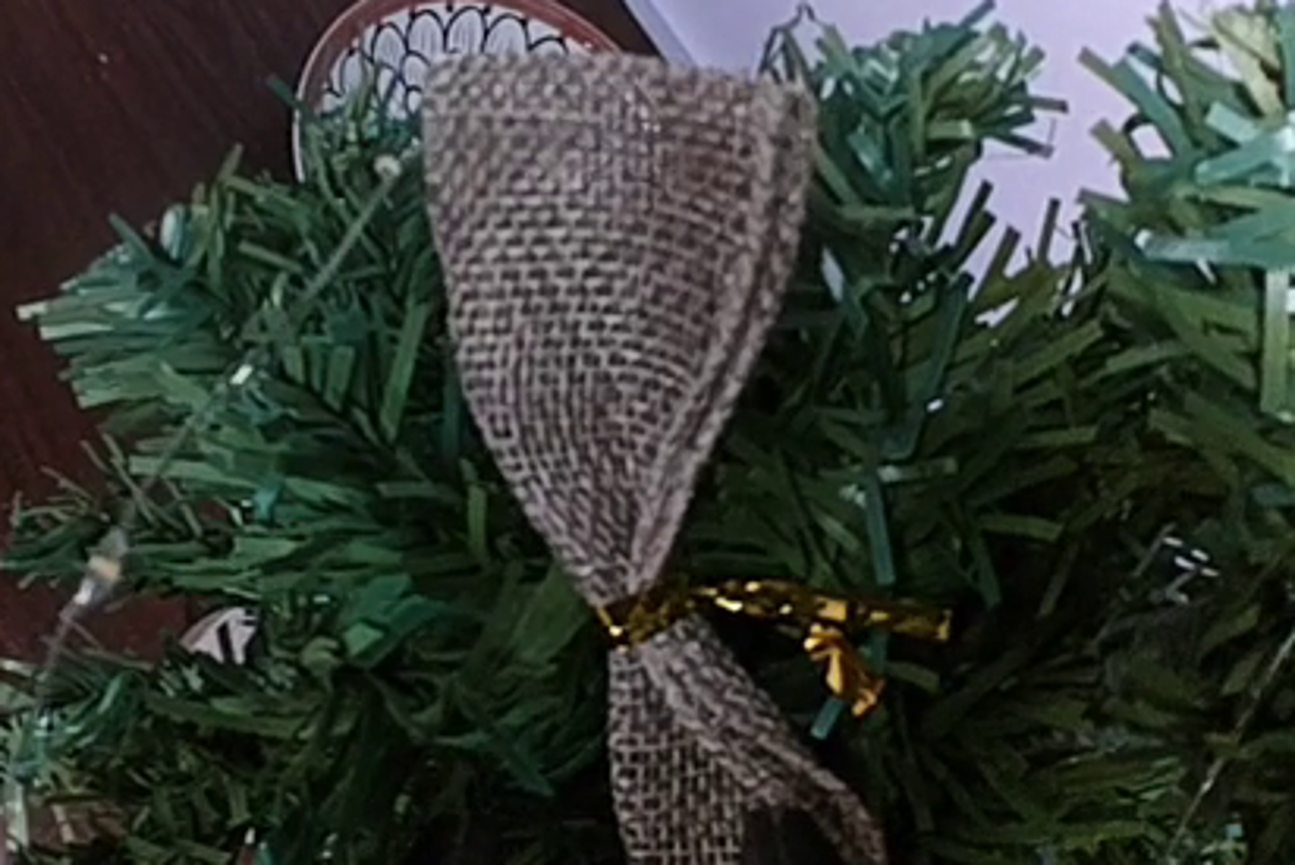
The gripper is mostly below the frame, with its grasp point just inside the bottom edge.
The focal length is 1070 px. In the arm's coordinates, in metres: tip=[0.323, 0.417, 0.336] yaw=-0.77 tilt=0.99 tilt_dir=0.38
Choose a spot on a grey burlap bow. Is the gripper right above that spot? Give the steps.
Grey burlap bow: pixel (611, 196)
Going straight down, the gripper lands at: (620, 862)
Gap right in the image ≈ -0.011 m
Gap up in the image ≈ 0.060 m
Image right, in the arm's axes = (cos(yaw), sin(yaw)) = (cos(-0.77), sin(-0.77)) = (0.718, -0.696)
Image up, in the arm's axes = (-sin(yaw), cos(yaw)) = (0.696, 0.718)
Move = gap right * image right + gap up * image up = -0.011 * (0.718, -0.696) + 0.060 * (0.696, 0.718) = (0.034, 0.051) m
New position = tip + move = (0.323, 0.417) + (0.034, 0.051) = (0.357, 0.468) m
Length of the move = sqrt(0.034^2 + 0.051^2) = 0.061 m
Lined up (within 0.02 m)? 0.061 >= 0.02, so no
